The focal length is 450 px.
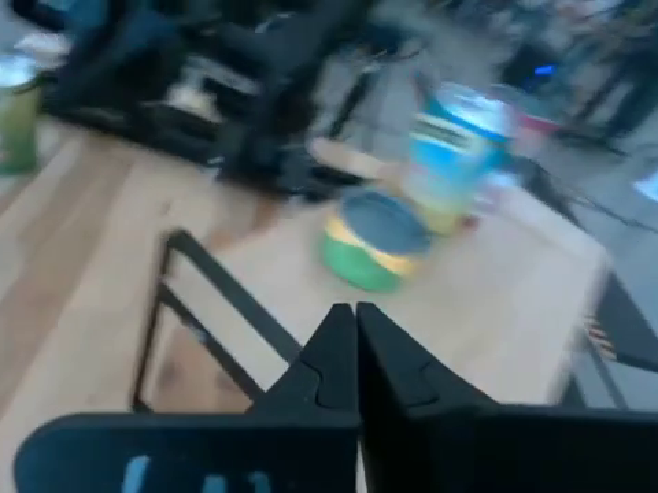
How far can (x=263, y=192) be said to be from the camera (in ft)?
1.82

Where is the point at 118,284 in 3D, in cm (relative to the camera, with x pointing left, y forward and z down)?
(18.6, 38.2, 3.3)

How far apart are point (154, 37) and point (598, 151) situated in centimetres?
461.3

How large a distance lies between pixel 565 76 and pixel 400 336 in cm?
471.7

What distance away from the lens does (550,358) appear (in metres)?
0.30

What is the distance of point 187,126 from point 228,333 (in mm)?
424

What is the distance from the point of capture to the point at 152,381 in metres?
0.33

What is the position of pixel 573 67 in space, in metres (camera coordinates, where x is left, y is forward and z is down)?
(-2.125, 4.000, -1.561)

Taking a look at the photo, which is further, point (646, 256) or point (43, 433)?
point (646, 256)

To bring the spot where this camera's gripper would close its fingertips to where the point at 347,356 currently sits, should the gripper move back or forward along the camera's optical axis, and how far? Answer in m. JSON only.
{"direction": "back", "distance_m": 0.034}

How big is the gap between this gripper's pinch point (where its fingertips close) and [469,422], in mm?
64

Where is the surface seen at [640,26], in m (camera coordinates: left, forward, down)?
(-2.470, 3.679, -1.750)

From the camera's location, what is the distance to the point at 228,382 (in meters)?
0.36

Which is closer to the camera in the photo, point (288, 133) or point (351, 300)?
point (351, 300)

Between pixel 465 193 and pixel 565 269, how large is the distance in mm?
152

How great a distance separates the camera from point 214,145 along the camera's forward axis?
21.83 inches

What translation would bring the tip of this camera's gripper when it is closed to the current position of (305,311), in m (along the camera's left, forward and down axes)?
(0.018, 0.138, 0.017)

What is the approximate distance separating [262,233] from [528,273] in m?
0.23

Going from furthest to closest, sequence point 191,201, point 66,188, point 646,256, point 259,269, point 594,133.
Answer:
point 594,133 → point 646,256 → point 191,201 → point 66,188 → point 259,269

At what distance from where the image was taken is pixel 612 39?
3.82m

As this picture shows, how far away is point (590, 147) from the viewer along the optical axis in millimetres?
4104

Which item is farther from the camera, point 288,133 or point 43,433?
point 288,133

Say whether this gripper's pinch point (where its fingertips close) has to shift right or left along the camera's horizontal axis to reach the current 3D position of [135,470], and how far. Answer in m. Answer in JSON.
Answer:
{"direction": "left", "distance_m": 0.020}

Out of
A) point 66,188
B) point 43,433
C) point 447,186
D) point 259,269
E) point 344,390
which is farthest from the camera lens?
point 66,188

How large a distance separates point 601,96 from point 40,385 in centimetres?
455.8

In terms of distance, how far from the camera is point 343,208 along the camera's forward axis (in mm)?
277

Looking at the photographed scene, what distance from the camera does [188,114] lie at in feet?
1.94
